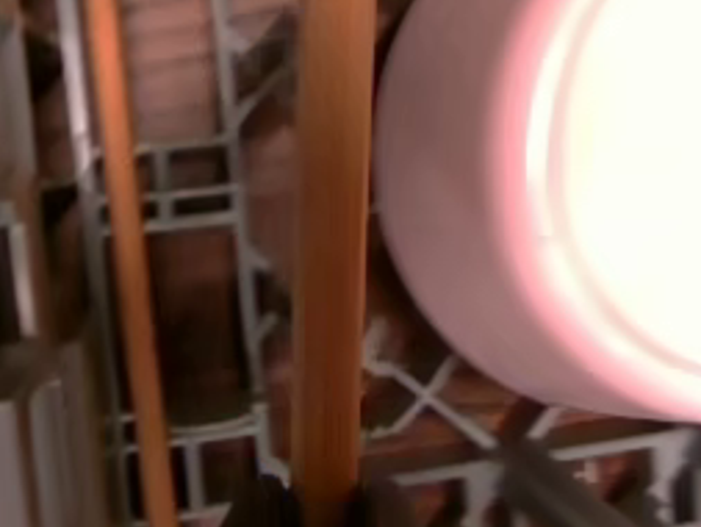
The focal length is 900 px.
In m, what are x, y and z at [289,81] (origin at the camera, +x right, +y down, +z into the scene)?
(-0.015, -0.045, 0.219)

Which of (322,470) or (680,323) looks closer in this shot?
(322,470)

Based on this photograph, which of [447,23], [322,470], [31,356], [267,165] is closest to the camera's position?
[322,470]

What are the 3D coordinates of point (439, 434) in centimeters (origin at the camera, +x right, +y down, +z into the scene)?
(2.3, 4.4, 24.2)

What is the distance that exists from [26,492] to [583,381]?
9.5 cm

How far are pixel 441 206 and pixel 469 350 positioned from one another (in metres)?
0.037

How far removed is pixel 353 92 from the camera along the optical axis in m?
0.081

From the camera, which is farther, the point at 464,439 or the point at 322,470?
the point at 464,439

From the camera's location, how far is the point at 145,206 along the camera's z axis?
0.709ft

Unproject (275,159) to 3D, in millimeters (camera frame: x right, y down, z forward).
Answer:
(-19, -27, 227)

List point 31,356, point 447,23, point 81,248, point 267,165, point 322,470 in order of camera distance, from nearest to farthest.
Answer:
point 322,470, point 31,356, point 447,23, point 81,248, point 267,165

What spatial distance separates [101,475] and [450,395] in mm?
92

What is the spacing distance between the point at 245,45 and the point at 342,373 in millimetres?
148

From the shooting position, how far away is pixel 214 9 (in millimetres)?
211

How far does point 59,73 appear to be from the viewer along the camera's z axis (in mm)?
207

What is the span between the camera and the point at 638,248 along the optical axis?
6.03 inches

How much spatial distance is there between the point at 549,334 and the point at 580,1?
0.184 feet

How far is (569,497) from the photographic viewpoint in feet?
0.678

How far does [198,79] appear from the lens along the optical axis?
0.224 metres

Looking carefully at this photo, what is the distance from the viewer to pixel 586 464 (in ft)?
0.808

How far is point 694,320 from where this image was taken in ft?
0.517

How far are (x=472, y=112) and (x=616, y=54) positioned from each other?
0.025 m

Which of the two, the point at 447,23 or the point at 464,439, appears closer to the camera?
the point at 447,23
